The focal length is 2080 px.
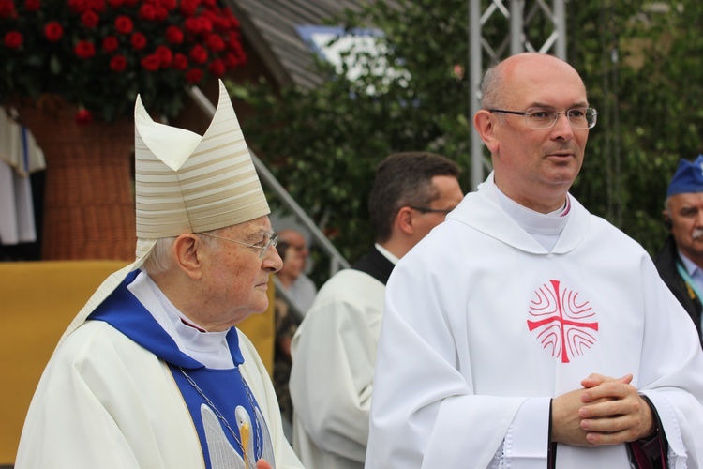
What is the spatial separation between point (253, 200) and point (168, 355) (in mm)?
565

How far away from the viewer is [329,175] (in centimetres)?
1705

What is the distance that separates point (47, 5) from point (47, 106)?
1.66ft

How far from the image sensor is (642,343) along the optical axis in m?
6.07

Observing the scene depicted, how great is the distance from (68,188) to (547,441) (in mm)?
5073

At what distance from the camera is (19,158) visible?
1061 centimetres

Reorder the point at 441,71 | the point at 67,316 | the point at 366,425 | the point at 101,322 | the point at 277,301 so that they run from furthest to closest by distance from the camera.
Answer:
the point at 441,71, the point at 277,301, the point at 67,316, the point at 366,425, the point at 101,322

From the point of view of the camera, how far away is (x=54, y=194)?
1012 cm

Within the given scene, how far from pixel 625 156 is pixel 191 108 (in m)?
3.60

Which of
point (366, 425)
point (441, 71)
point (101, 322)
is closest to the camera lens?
point (101, 322)

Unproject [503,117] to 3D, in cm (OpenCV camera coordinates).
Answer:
(44, -34, 606)

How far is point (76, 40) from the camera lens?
31.6ft

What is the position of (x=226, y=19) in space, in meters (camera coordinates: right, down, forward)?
(-0.64, -1.10, 10.66)

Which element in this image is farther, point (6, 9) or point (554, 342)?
point (6, 9)

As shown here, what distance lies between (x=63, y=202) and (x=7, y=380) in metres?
1.13

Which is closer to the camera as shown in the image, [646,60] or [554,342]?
[554,342]

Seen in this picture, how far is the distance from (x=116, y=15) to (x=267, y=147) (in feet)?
26.2

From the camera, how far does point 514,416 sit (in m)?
5.45

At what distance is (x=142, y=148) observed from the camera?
5398 mm

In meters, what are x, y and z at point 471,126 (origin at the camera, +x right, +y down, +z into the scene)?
(0.70, -0.63, 12.13)

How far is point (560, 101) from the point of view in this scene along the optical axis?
591 centimetres

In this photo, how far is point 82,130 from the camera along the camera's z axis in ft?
33.0

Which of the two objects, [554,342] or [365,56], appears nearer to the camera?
[554,342]
